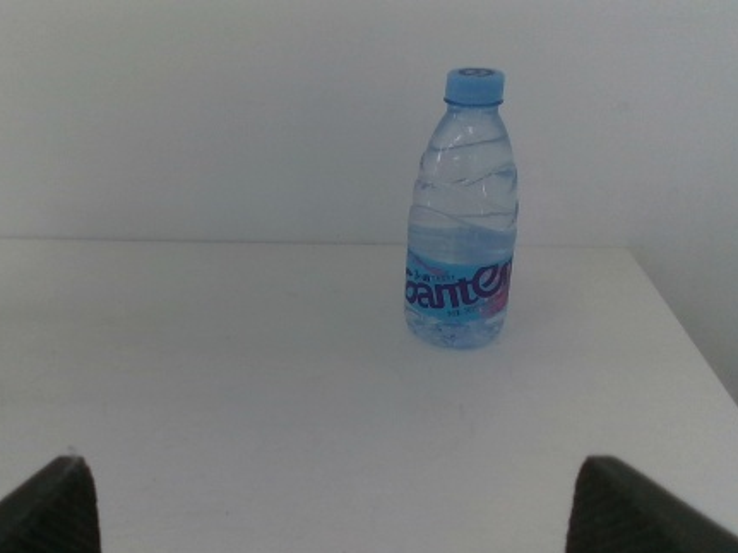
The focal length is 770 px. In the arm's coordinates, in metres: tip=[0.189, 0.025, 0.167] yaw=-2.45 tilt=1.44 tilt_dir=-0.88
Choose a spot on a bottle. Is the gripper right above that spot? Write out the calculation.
Bottle: pixel (461, 221)
Spot straight below the gripper: below the picture
Gap right in the picture ≈ 0.088 m
Gap up in the picture ≈ 0.328 m
Picture right, in the arm's axes = (cos(yaw), sin(yaw)) = (cos(-2.45), sin(-2.45)) = (-0.770, -0.638)
Picture up, in the arm's axes = (-sin(yaw), cos(yaw)) = (0.638, -0.770)
Move = gap right × picture right + gap up × picture up = 0.088 × (-0.770, -0.638) + 0.328 × (0.638, -0.770) = (0.142, -0.309) m
Goal = tip + move = (0.189, 0.025) + (0.142, -0.309) = (0.331, -0.284) m
Length of the move = √(0.142² + (-0.309)²) = 0.340 m
Lined up (within 0.02 m)? 0.340 ≥ 0.02, so no
